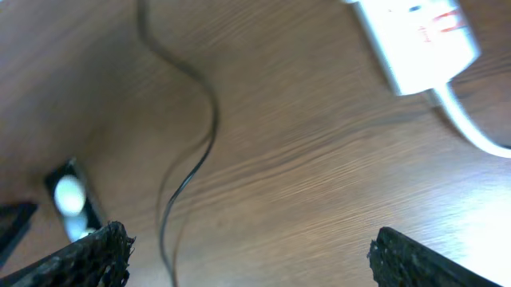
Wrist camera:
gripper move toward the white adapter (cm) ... right 14.9; up 6.8; forward 18.6
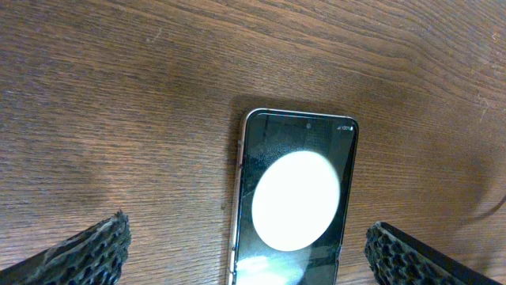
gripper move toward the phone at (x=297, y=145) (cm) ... right 2.3; up 1.3; forward 4.7
